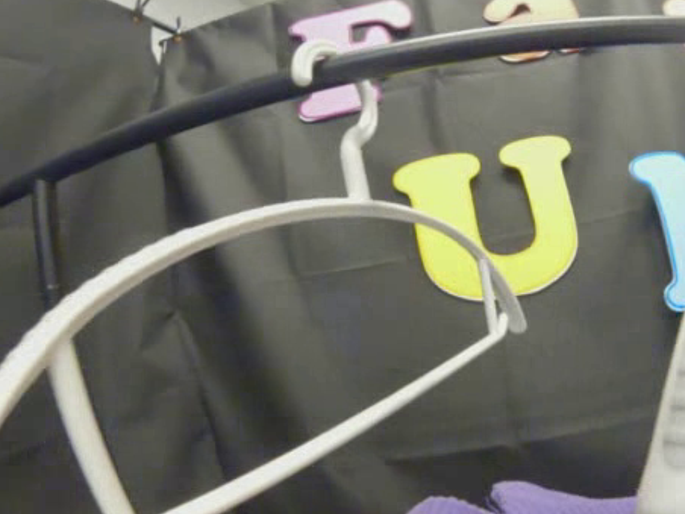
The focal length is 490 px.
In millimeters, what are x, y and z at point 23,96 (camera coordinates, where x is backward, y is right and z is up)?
(-705, -597, 341)

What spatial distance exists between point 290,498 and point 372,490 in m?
0.161

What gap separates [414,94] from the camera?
0.927 meters

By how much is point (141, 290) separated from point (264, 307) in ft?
0.787

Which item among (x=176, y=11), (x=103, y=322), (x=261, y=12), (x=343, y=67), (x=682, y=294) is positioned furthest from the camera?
(x=176, y=11)

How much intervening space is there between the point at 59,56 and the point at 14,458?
832 mm

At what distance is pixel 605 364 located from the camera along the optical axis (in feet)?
2.234

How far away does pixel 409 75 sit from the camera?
3.083 ft

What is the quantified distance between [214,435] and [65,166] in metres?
0.734

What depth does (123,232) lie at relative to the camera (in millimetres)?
847

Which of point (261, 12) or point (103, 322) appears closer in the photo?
point (103, 322)

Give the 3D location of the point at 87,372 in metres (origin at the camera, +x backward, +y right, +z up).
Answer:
(-0.720, -0.439, -0.208)

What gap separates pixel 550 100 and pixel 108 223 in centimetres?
87.1

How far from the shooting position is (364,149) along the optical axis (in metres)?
0.933

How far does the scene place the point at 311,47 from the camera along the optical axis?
0.205m

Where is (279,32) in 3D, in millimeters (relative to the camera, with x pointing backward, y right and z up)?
(-1015, -162, 591)

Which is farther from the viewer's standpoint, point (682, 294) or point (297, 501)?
point (297, 501)

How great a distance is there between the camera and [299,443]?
794mm

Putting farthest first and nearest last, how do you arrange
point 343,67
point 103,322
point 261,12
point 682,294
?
point 261,12 > point 103,322 > point 682,294 > point 343,67

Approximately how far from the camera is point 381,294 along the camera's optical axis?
0.823 meters

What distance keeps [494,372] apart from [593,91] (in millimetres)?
640

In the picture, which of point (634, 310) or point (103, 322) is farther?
point (103, 322)

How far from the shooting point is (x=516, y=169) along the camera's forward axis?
0.826m
